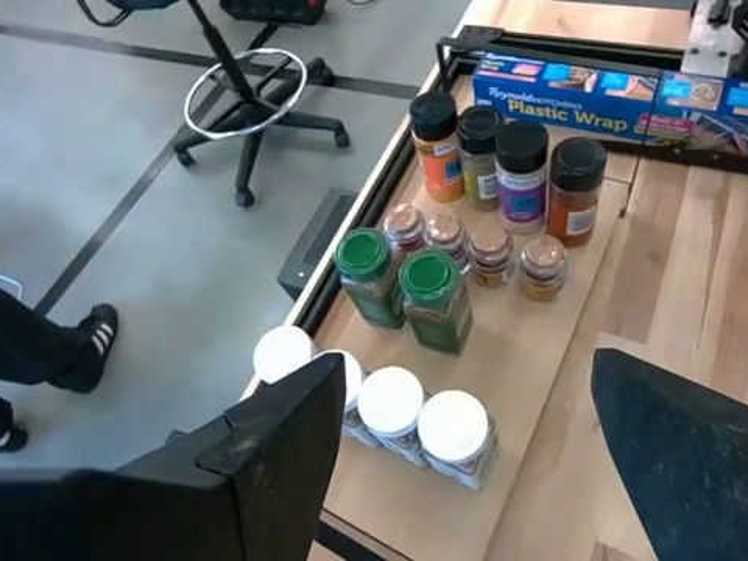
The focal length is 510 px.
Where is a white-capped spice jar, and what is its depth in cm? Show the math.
Position in the image: (391, 395)
Opposite edges: (362, 418), (418, 416)
Size in pixels = √((418 - 362)² + (418 - 416)²) = 56 px
Real size ≈ 3.7 cm
Distance from the camera = focal length × real size / size in pixels = 510 × 3.7 / 56 = 33.7 cm
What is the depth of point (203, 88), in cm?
206.5
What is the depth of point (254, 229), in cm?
169.3
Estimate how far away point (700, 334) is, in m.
0.47
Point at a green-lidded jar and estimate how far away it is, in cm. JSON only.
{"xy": [437, 296], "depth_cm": 36.9}
